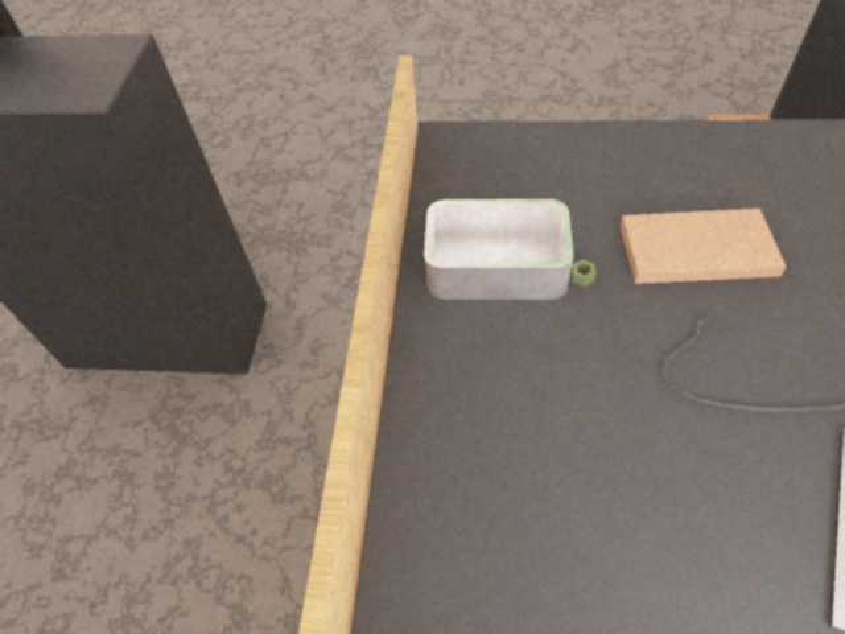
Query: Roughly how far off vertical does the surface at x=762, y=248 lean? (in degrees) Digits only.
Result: 90
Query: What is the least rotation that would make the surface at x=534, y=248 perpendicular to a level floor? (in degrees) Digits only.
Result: 90
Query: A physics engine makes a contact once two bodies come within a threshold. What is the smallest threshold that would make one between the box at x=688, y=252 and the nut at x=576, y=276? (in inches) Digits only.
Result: 2
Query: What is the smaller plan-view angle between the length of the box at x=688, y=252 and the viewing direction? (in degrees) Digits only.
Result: 86
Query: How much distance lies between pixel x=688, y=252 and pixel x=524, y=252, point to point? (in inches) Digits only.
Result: 9
